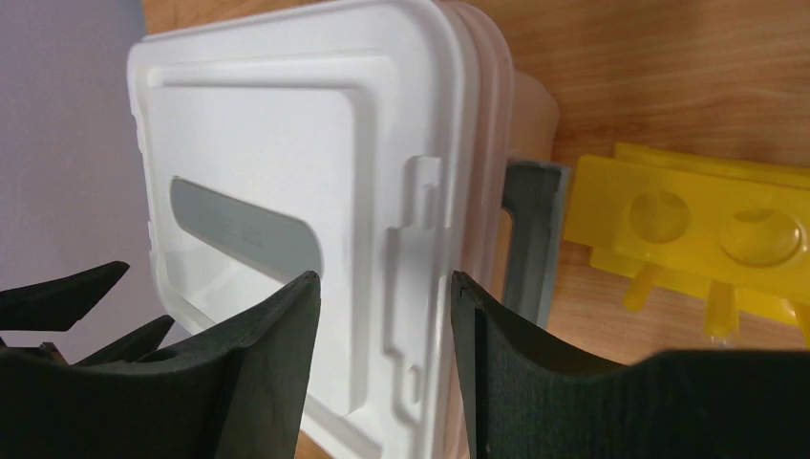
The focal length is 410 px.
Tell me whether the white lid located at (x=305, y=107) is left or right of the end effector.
left
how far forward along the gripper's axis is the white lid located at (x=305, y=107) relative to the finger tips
approximately 7.1 cm
